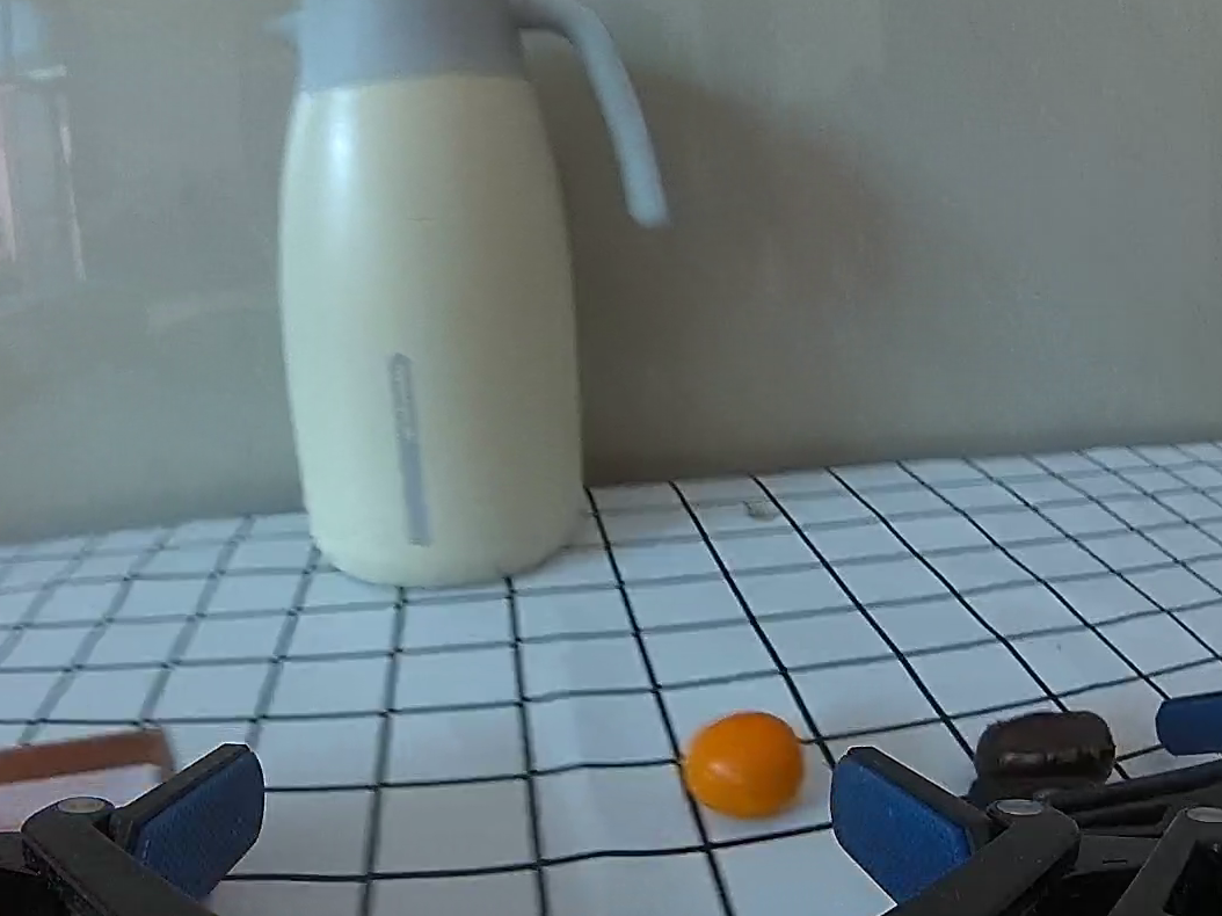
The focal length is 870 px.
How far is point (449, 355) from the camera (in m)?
0.335
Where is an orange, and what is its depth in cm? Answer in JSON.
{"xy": [747, 756], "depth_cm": 22.7}
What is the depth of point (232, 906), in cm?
21.3
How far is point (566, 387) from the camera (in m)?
0.381
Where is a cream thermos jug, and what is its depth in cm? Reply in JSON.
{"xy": [424, 254], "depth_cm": 32.1}
